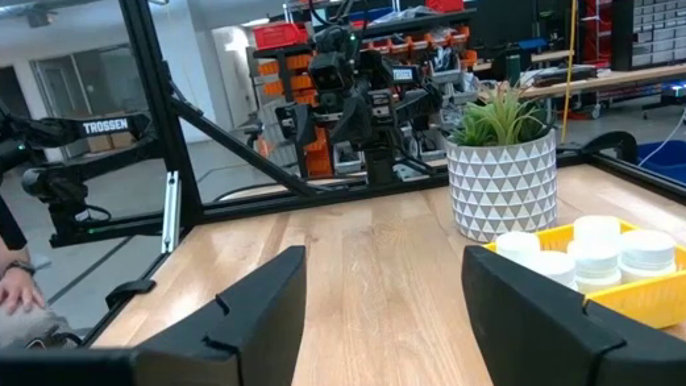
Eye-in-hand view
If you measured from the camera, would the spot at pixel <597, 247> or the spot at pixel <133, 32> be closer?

The spot at pixel <597, 247>

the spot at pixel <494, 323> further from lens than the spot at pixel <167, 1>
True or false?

False

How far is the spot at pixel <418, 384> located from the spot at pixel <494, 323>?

27.5 centimetres

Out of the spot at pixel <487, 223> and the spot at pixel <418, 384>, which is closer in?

The spot at pixel <418, 384>

